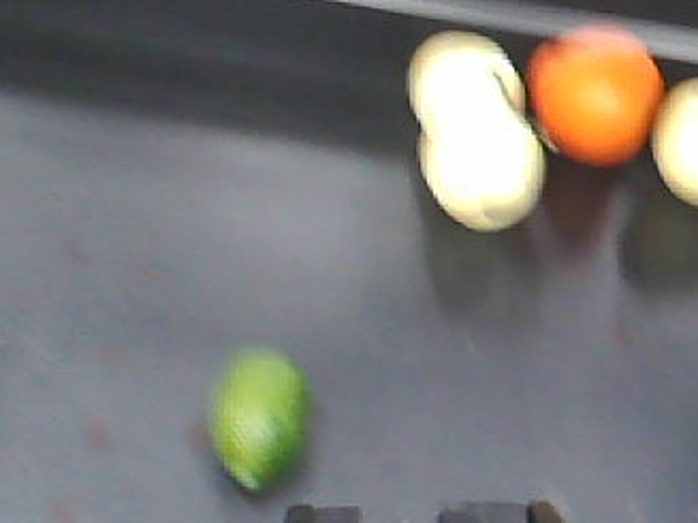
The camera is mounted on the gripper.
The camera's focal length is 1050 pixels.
Measured across, the small smooth green fruit located at column 261, row 404 comes to 5 centimetres.
